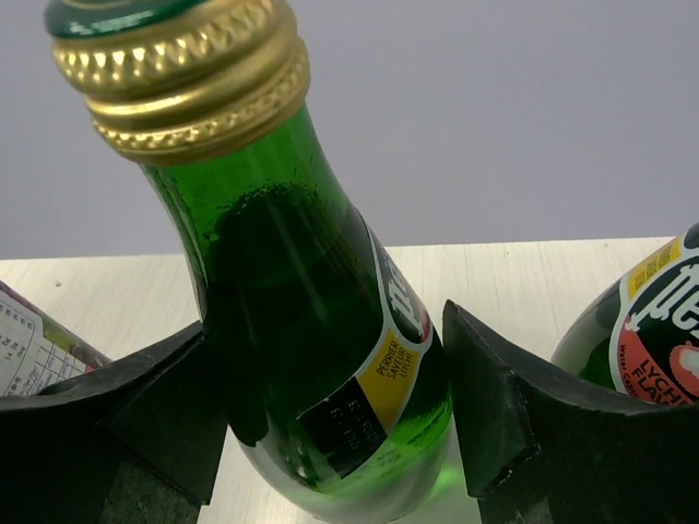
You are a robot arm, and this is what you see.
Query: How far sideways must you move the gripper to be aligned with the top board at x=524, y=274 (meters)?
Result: Approximately 0.096 m to the right.
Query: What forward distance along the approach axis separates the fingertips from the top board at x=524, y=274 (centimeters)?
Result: The top board at x=524, y=274 is 6.4 cm ahead.
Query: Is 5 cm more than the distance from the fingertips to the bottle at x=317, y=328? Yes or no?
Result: no
